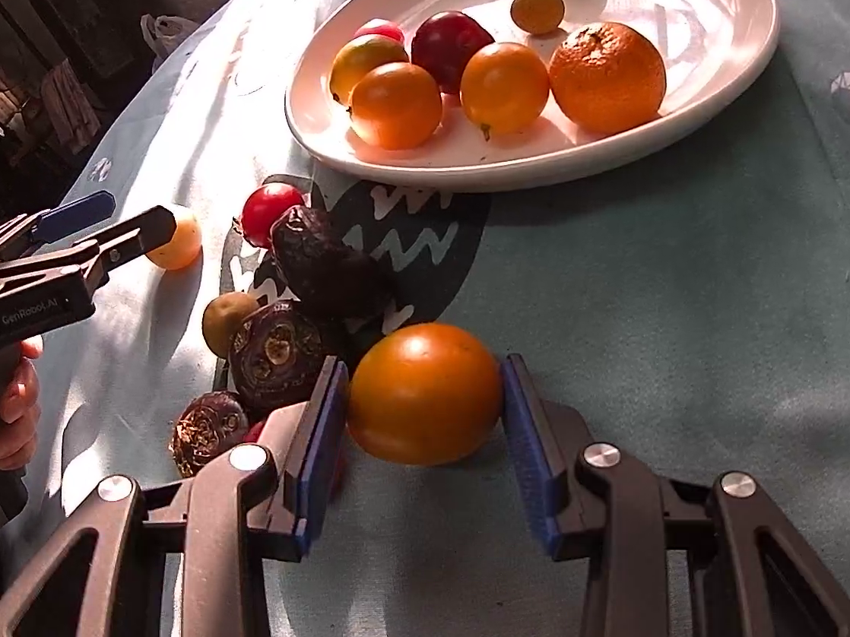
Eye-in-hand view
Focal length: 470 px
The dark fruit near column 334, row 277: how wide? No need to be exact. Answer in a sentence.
The dark fruit near column 334, row 277 is approximately 24 mm in width.
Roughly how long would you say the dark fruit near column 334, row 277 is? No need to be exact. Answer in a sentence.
The physical length of the dark fruit near column 334, row 277 comes to roughly 46 mm.
